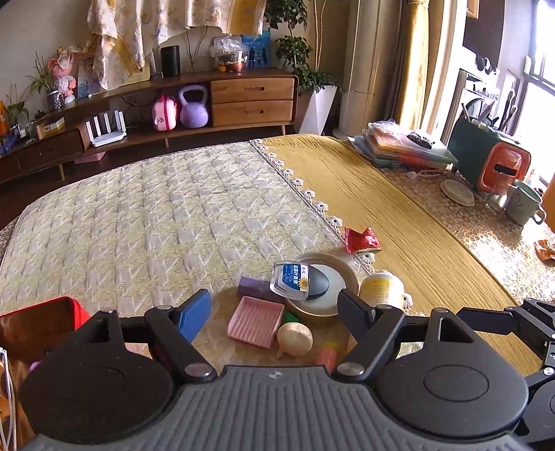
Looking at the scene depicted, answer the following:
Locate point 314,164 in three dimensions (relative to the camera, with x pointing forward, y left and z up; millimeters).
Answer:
(468, -74, 124)

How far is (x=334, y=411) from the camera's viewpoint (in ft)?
0.149

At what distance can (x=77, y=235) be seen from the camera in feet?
0.991

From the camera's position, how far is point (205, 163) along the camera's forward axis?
453 millimetres

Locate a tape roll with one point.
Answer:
(347, 277)

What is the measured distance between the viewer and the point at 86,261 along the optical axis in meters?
0.270

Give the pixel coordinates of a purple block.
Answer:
[255, 286]

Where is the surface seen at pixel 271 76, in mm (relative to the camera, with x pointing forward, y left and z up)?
(1339, 20, 915)

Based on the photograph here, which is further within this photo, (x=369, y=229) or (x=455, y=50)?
(x=455, y=50)

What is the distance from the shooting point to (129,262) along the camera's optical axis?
0.276 meters

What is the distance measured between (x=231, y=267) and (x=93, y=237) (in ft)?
0.689

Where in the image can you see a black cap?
(319,281)

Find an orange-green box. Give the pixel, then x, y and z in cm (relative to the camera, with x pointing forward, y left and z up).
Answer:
[492,163], at (38.2, -45.2, 14.1)

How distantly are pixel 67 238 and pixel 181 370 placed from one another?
37.2 cm

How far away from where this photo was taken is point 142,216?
34.0 cm

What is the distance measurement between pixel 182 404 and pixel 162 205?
0.351 m

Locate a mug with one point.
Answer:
(523, 204)

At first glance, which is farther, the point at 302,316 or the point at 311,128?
the point at 311,128

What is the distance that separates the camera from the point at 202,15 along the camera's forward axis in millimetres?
1092

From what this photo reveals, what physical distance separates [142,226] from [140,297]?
0.389 ft

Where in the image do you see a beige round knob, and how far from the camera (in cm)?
(295, 338), 19.9 cm

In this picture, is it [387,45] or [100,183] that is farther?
[387,45]

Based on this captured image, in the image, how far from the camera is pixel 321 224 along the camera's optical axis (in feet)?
1.121
